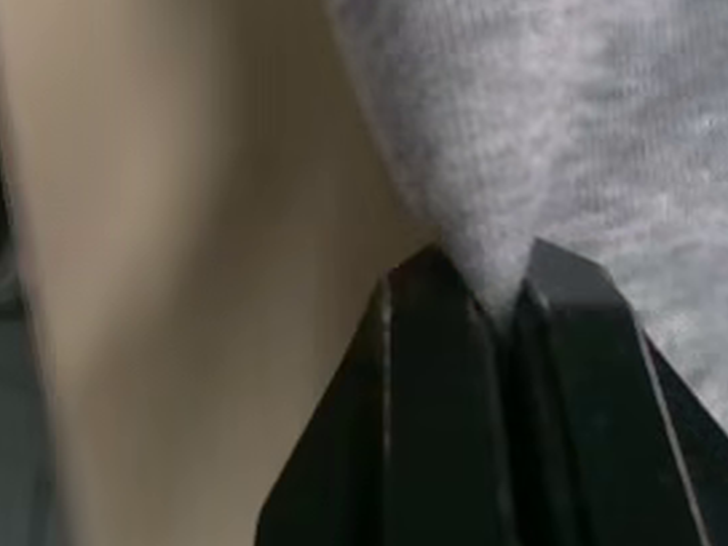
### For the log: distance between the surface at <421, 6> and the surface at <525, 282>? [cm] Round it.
2 cm.

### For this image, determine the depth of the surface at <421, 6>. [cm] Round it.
8 cm.

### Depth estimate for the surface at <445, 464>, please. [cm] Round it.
7 cm.

